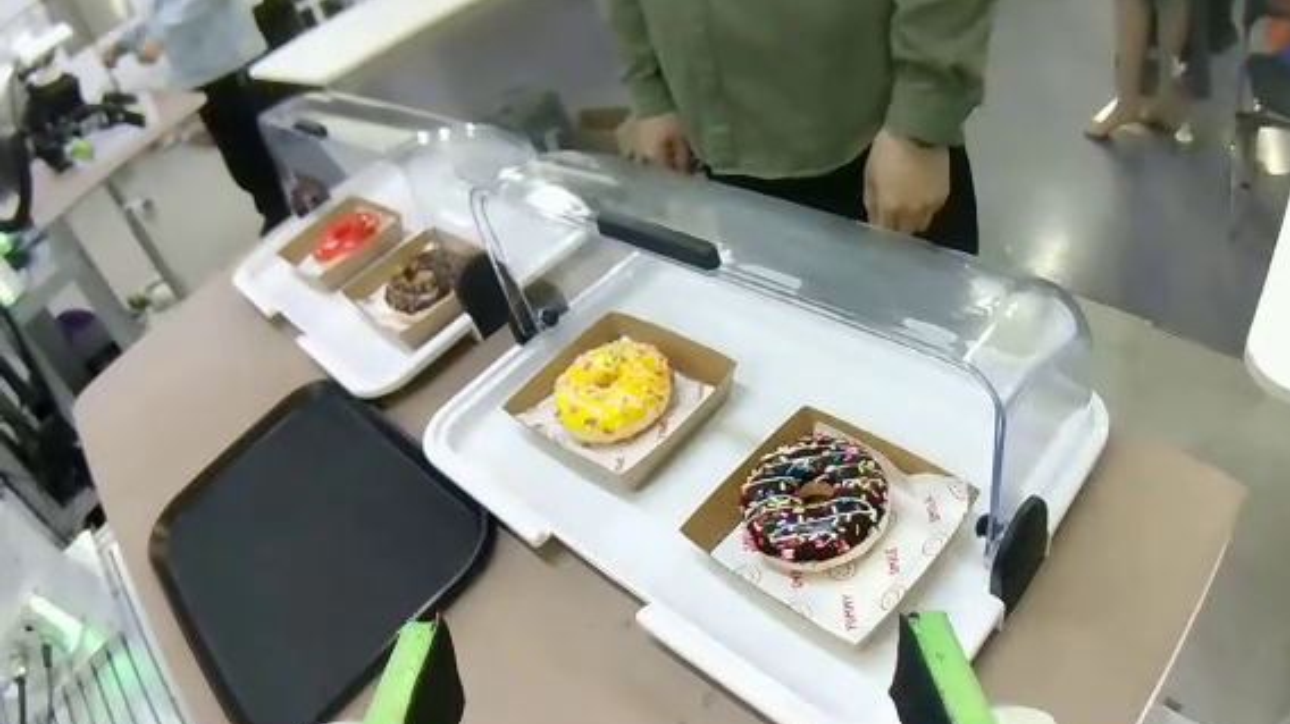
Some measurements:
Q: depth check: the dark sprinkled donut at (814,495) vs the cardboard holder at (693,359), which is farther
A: the cardboard holder
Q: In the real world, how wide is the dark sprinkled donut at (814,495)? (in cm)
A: 9 centimeters
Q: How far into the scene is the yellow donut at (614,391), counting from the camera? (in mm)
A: 605 millimeters
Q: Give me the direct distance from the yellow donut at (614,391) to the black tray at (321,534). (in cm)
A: 28 centimeters
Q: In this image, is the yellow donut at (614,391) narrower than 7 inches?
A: yes
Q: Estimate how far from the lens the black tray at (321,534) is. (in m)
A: 0.62 meters
